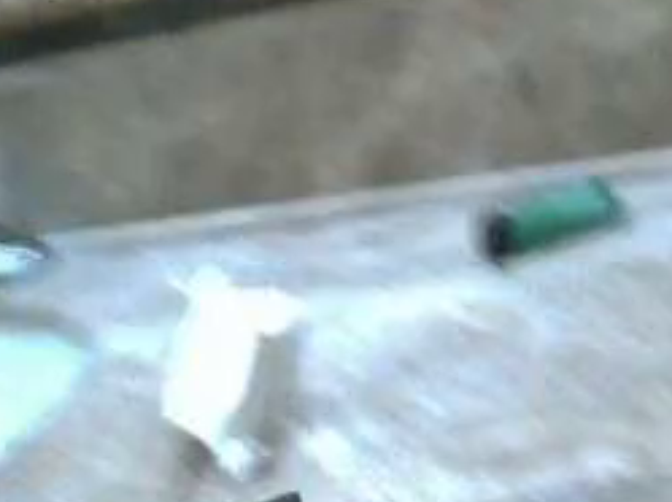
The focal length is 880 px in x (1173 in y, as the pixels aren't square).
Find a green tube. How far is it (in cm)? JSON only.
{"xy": [557, 217], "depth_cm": 58.6}
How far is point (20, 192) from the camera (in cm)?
82.1
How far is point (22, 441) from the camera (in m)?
0.497
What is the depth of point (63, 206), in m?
0.816
